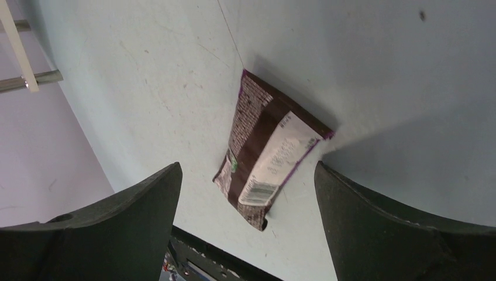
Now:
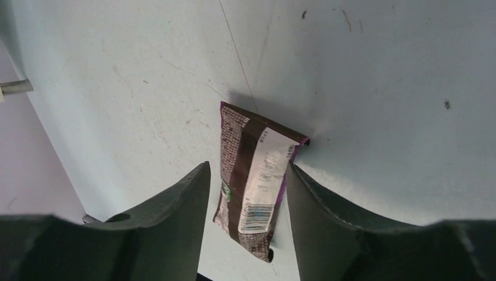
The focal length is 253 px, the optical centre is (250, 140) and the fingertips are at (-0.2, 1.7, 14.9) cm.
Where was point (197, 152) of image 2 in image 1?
[195, 116]
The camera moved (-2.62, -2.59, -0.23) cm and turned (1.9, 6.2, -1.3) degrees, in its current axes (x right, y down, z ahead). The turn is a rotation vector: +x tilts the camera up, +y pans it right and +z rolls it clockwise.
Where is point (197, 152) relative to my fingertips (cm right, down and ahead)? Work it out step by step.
Same point in image 1: (195, 116)
Lens distortion: small
Without the rotation = (195, 116) rotated by (-1.9, -6.2, 1.3) degrees = (166, 122)
Shift in x = 166 - 197 = -31 px
Pixels from centre = 166 - 250 = -84 px
Depth = (focal length * move right - pixels from centre * move ahead) / shift = (253 * (-2.62) - (-84) * (-0.23)) / (-31) = (-662.86 - 19.32) / (-31) = -682.18 / (-31) = 22.0 cm
Right of the camera = (x - centre x) * depth / focal length = (197 - 250) * 22.0 / 253 = -4.6 cm
Down from the camera = (y - centre y) * depth / focal length = (152 - 140) * 22.0 / 253 = 1.0 cm
From the fingertips = (right, down, depth) - fingertips = (-4.6, 1.0, 22.0) - (-0.2, 1.7, 14.9) = (-4.4, -0.7, 7.1) cm
Between the fingers? no
